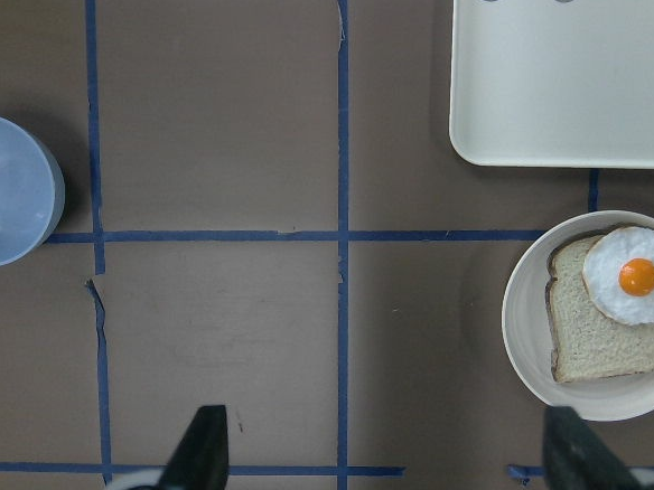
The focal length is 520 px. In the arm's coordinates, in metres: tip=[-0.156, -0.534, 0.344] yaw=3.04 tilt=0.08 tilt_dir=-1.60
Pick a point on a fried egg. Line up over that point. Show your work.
Fried egg: pixel (633, 270)
Spot straight below the gripper: (359, 280)
Gap right in the image ≈ 0.249 m
Gap up in the image ≈ 0.007 m
Image right, in the arm's axes = (cos(yaw), sin(yaw)) = (cos(3.04), sin(3.04)) = (-0.995, 0.101)
Image up, in the arm's axes = (-sin(yaw), cos(yaw)) = (-0.101, -0.995)
Move = gap right × image right + gap up × image up = 0.249 × (-0.995, 0.101) + 0.007 × (-0.101, -0.995) = (-0.248, 0.018) m
Target = tip + move = (-0.156, -0.534) + (-0.248, 0.018) = (-0.404, -0.516) m
Length of the move = √((-0.248)² + 0.018²) = 0.249 m
Lined up already (within 0.02 m)? 0.249 ≥ 0.02, so no
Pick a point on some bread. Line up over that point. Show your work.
Bread: pixel (596, 347)
Spot straight below the gripper: (359, 280)
Gap right in the image ≈ 0.221 m
Gap up in the image ≈ -0.067 m
Image right, in the arm's axes = (cos(yaw), sin(yaw)) = (cos(3.04), sin(3.04)) = (-0.995, 0.101)
Image up, in the arm's axes = (-sin(yaw), cos(yaw)) = (-0.101, -0.995)
Move = gap right × image right + gap up × image up = 0.221 × (-0.995, 0.101) + (-0.067) × (-0.101, -0.995) = (-0.213, 0.089) m
Target = tip + move = (-0.156, -0.534) + (-0.213, 0.089) = (-0.369, -0.445) m
Length of the move = √((-0.213)² + 0.089²) = 0.231 m
Lined up already (within 0.02 m)? 0.231 ≥ 0.02, so no
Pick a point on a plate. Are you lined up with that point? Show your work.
Plate: pixel (623, 397)
Spot straight below the gripper: (359, 280)
Gap right in the image ≈ 0.249 m
Gap up in the image ≈ -0.117 m
Image right, in the arm's axes = (cos(yaw), sin(yaw)) = (cos(3.04), sin(3.04)) = (-0.995, 0.101)
Image up, in the arm's axes = (-sin(yaw), cos(yaw)) = (-0.101, -0.995)
Move = gap right × image right + gap up × image up = 0.249 × (-0.995, 0.101) + (-0.117) × (-0.101, -0.995) = (-0.236, 0.142) m
Target = tip + move = (-0.156, -0.534) + (-0.236, 0.142) = (-0.392, -0.392) m
Length of the move = √((-0.236)² + 0.142²) = 0.275 m
Lined up (within 0.02 m)? 0.275 ≥ 0.02, so no
